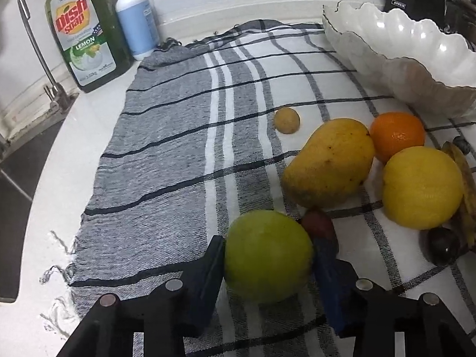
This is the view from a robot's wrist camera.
I'm trying to figure out the layout here. Is the white pump bottle on the left or the right of the small tan fruit at column 287, row 119 in the photo? Answer: left
which way does the white pump bottle need to move to get to the yellow round fruit at column 421, row 187? left or right? Answer: right
What horizontal direction, left or right, takes the yellow round fruit at column 421, row 187 to the reddish fruit at column 320, row 223 in this picture? Answer: left
right or left: to end up in the horizontal centre of the frame, which way does the yellow mango move? Answer: left
Compared with the white pump bottle, is the green apple further right or left in the photo? Answer: right
Suppose the yellow round fruit at column 421, row 187 doesn't move. Would the small tan fruit at column 287, row 119 have to travel farther from the camera or closer to the camera to reach it? Answer: closer
To head to the yellow round fruit at column 421, row 187, should the green apple move down or up in the image? Answer: up
